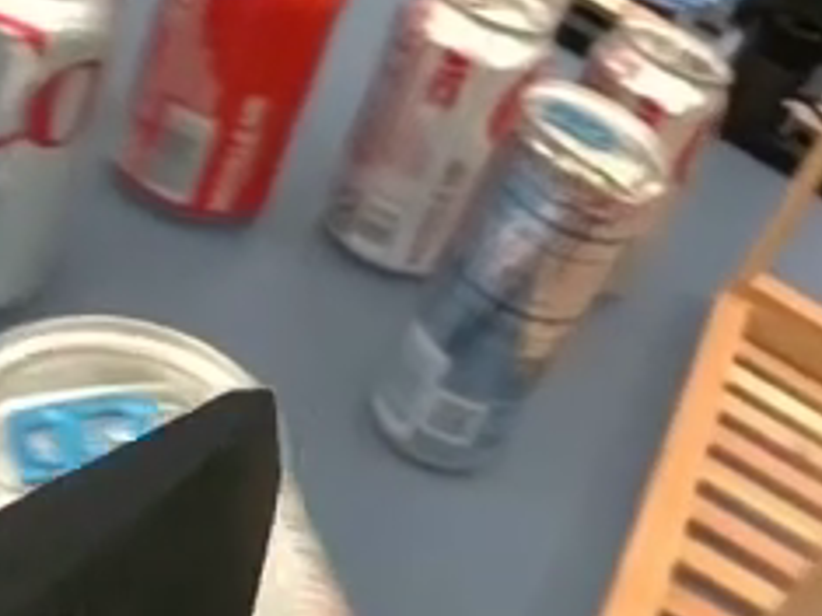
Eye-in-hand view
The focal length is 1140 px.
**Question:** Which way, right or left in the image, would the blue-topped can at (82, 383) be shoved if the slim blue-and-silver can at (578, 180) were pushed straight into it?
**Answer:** left

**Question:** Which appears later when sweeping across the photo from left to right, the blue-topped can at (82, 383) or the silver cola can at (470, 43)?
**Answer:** the silver cola can

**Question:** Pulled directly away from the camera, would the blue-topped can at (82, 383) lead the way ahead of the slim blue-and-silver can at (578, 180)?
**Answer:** no

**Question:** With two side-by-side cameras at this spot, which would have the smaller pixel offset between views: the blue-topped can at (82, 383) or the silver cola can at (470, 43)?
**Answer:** the silver cola can

